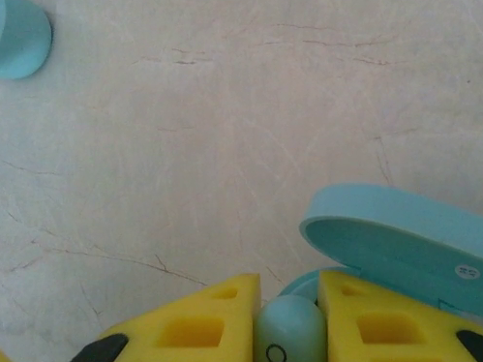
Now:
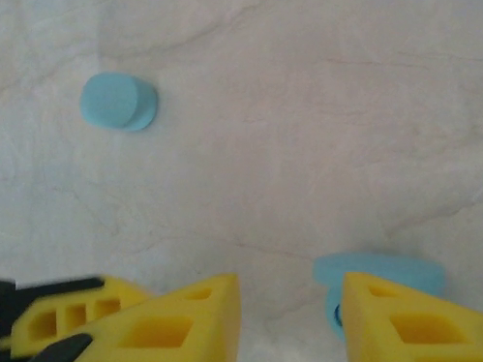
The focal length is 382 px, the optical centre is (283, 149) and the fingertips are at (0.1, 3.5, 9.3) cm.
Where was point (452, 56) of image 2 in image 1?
out of view
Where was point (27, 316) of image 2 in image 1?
out of view
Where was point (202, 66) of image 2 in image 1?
out of view
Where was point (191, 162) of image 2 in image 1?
[95, 129]
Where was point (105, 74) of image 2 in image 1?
out of view
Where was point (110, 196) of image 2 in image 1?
out of view
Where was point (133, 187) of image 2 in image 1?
[13, 169]
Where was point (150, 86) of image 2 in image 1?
[40, 10]
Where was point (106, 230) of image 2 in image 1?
out of view
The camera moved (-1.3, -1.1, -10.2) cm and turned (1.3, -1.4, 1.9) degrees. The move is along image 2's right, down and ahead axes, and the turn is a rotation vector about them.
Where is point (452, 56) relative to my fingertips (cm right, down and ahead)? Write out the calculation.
Match in image 1: out of view, so can't triangulate
Depth ~ 20.5 cm
Right of the camera = (x - centre x) * depth / focal length = (452 - 283) * 20.5 / 382 = 9.1 cm
Down from the camera = (y - centre y) * depth / focal length = (56 - 149) * 20.5 / 382 = -5.0 cm
Offset = (right, down, depth) - fingertips = (9.1, -5.0, 20.5) - (0.1, 3.5, 9.3) = (9.0, -8.5, 11.2) cm
Between the fingers? no
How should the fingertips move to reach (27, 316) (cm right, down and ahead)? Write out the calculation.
Match in image 1: out of view, so can't triangulate
Depth ~ 15.1 cm
Right of the camera ~ -10.3 cm
Down from the camera ~ 6.7 cm
Offset = (right, down, depth) - fingertips = (-10.3, 6.7, 15.1) - (0.1, 3.5, 9.3) = (-10.4, 3.2, 5.8) cm
Between the fingers? no
